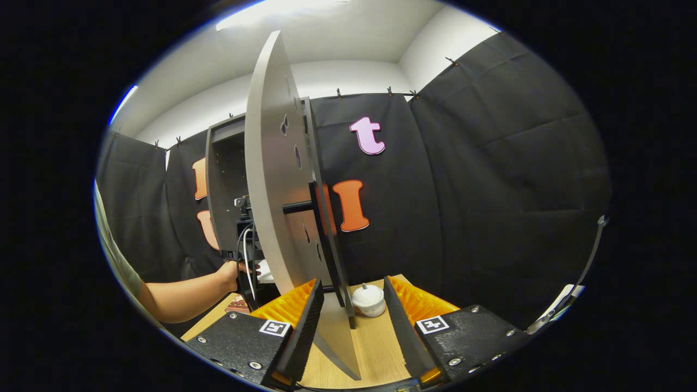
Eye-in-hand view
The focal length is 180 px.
Input: How far does the small white lidded jar near (368, 300) sit from the point at (370, 132)? In centimetres, please. Reply in plain English.
Output: The vector from the point at (370, 132) to the small white lidded jar near (368, 300) has a length of 103.6 cm.
Input: Distance between the point at (428, 150) and the point at (414, 117) please
In centimetres, please. Reply in plain English.
Output: The vector from the point at (428, 150) to the point at (414, 117) has a length of 33.9 cm.
Input: Estimate the camera's range to the point at (370, 132). In centimetres, please. Reply in plain English.
Output: The estimated depth of the point at (370, 132) from the camera is 103.2 cm.
Input: Find how much deeper the point at (414, 117) is than the point at (286, 212) in this image. In centimetres, please. Reply in plain English.
Output: The camera's distance to the point at (414, 117) is greater than its distance to the point at (286, 212) by 98.7 cm.
Input: From the camera, how far is the small white lidded jar near (368, 300)? In centimetres, please. Reply in plain English.
Output: The estimated depth of the small white lidded jar near (368, 300) from the camera is 54.1 cm.
